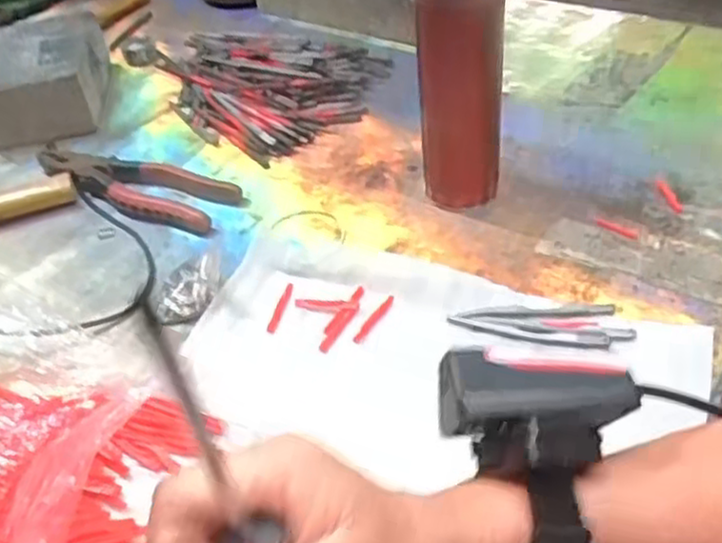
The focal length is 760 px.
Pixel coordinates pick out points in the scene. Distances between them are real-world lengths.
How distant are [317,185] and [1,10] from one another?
0.651 meters

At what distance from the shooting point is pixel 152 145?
712mm

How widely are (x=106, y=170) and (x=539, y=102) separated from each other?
0.391 meters

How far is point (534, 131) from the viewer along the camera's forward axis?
655 millimetres

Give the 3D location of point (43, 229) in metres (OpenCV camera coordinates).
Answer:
(-0.258, -0.034, 0.623)

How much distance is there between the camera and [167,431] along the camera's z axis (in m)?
0.450

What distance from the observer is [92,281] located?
1.885 ft

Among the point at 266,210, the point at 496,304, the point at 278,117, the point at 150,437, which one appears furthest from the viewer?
the point at 278,117

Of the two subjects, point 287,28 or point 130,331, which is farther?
point 287,28

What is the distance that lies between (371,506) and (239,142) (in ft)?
1.657

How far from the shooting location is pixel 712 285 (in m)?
0.495

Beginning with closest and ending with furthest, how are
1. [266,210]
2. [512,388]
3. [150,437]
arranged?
1. [512,388]
2. [150,437]
3. [266,210]

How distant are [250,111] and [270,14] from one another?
253 millimetres

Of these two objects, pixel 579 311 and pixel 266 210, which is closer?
pixel 579 311

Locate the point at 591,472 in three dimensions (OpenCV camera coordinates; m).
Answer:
(0.083, 0.072, 0.269)

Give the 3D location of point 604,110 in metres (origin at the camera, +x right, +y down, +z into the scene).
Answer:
(0.217, -0.143, 0.664)

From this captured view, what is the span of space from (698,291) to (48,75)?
0.585 m

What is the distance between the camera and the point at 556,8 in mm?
821

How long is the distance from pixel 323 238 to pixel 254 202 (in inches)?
3.16

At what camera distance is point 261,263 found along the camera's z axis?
55.8cm

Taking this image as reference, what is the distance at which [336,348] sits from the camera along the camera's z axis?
0.495m

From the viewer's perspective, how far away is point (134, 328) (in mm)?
532

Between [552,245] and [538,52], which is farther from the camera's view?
[538,52]
